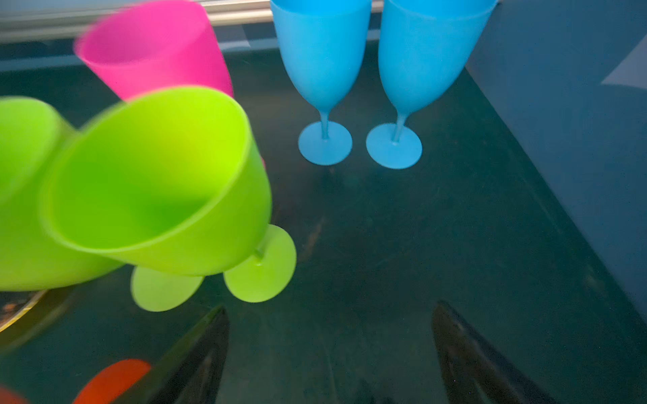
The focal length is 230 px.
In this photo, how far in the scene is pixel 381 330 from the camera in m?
0.203

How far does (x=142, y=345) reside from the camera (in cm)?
20.1

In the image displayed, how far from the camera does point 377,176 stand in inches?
11.20

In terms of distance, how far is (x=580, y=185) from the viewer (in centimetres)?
28.5

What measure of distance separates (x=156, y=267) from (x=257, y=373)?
0.147 m

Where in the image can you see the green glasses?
(157, 181)

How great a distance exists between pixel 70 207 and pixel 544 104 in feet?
1.616

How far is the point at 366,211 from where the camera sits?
0.261 meters

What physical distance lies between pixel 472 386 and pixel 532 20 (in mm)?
457

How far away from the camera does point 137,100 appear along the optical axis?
0.118 metres

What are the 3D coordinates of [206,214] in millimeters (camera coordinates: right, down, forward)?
(-45, 10, 85)

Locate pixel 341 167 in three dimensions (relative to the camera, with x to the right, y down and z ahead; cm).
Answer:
(2.1, -2.1, 29.3)

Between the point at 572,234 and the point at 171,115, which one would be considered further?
the point at 572,234

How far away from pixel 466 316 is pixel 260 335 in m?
0.187

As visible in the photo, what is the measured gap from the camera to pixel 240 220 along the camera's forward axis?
0.348ft

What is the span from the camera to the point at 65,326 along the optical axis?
21.0cm

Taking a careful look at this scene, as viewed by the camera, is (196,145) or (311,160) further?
(311,160)

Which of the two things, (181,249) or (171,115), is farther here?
(171,115)
